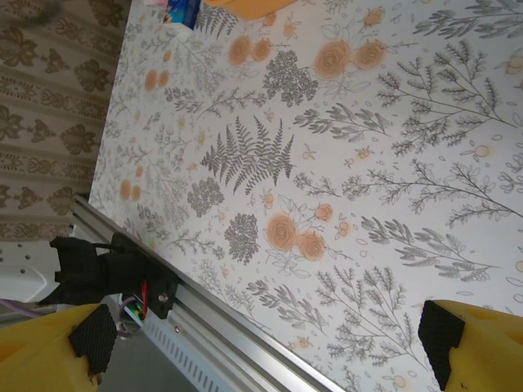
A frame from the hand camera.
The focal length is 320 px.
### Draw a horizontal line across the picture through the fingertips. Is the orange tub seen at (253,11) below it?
No.

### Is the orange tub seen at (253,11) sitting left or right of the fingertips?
Easy: left.

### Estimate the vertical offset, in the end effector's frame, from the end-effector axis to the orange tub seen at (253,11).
It's 11.1 centimeters up in the gripper's frame.

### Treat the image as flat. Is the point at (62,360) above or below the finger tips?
The point at (62,360) appears below the finger tips in the image.

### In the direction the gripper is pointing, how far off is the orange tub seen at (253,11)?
Approximately 37.2 centimeters.

